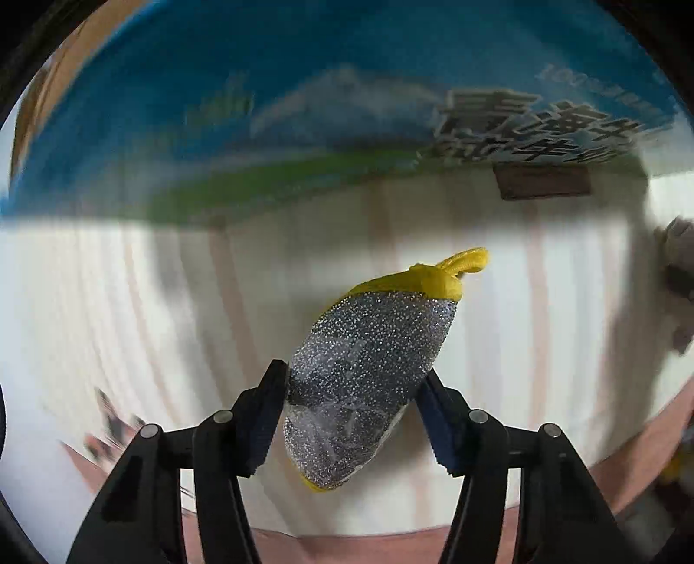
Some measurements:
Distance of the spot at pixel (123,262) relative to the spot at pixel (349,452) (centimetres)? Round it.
21
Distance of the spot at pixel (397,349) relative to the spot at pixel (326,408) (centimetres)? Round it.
3
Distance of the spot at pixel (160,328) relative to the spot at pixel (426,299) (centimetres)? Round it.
18
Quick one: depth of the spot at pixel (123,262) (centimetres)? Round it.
15
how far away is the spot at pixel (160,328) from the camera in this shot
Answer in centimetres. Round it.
16
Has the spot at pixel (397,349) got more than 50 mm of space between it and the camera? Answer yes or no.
yes
